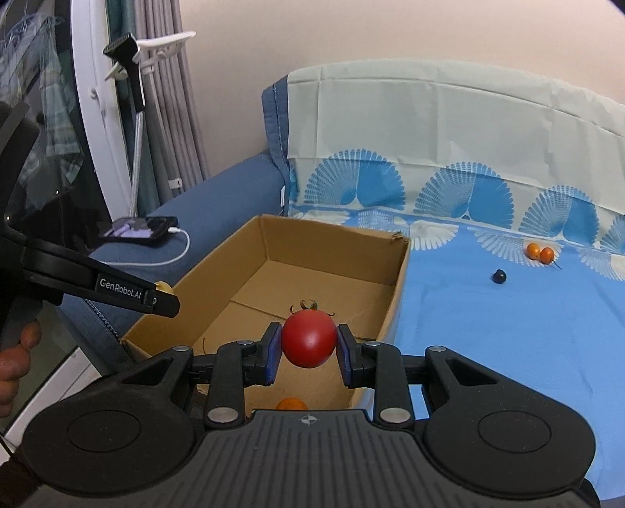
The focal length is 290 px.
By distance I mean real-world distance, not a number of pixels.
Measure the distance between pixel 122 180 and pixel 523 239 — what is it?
1.382m

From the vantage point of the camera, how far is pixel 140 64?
23.78 inches

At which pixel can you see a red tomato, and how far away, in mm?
[309, 338], 124 mm

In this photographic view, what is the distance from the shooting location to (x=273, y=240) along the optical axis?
0.555m

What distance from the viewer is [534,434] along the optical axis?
4.0 centimetres

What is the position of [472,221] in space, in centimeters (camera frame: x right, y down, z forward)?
(42.0, -10.7, 66.8)

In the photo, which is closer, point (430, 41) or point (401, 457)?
point (401, 457)

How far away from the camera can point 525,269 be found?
1.690 feet

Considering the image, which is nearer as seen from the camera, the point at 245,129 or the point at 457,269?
the point at 457,269

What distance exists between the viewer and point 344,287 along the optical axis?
1.664 ft

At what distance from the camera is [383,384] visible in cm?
7.2

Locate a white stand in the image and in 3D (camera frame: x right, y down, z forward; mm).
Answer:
(137, 146), at (-516, -348, 718)

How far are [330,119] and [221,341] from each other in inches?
23.39

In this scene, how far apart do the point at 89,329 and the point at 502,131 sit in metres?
0.906

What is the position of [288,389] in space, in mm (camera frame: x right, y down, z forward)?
(-28, 162, 352)

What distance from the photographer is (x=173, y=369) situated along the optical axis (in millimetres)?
77

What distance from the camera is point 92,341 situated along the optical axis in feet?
0.996

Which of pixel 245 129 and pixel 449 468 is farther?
pixel 245 129

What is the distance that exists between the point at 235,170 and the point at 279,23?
0.544m
